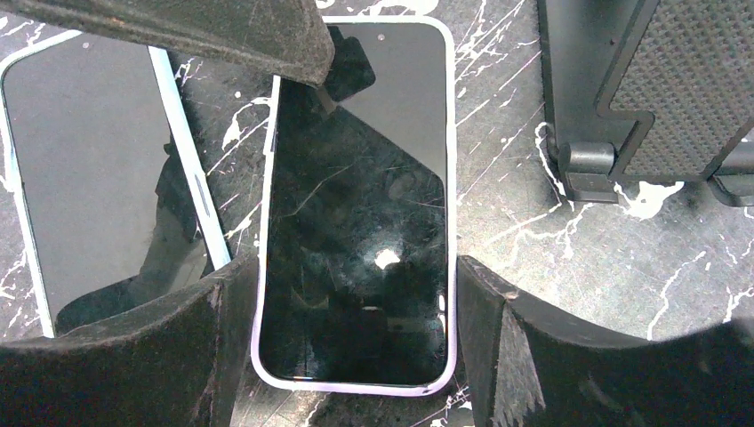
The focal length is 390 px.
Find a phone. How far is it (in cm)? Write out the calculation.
Pixel: (354, 329)
Opposite edges: (263, 206), (454, 206)
Size in pixels = 454 - 263 = 191 px
Actual size ≈ 7.6 cm
Distance = focal length · actual size / size in pixels = 390 · 7.6 / 191 = 15.5 cm
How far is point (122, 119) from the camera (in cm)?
16.4
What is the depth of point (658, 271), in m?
0.149
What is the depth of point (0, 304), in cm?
16.4
